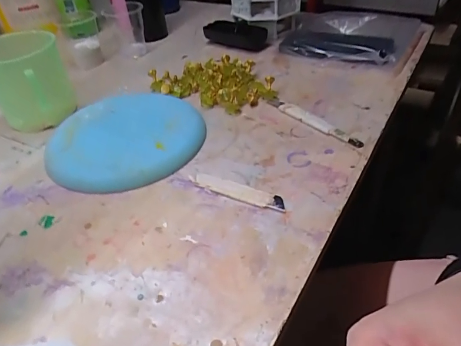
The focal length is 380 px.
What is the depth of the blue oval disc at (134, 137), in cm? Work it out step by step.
Edge pixels: (43, 158), (206, 126)
Real size ≈ 19.0 cm
Apparent size = √((206 - 43)² + (158 - 126)²) = 166 px
Distance from the camera = focal length × real size / apparent size = 380 × 19.0 / 166 = 43.5 cm
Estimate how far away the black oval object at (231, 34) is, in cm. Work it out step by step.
Edge pixels: (202, 27), (267, 39)
Real size ≈ 11.3 cm
Apparent size = √((267 - 202)² + (39 - 27)²) = 66 px
Distance from the camera = focal length × real size / apparent size = 380 × 11.3 / 66 = 65.1 cm
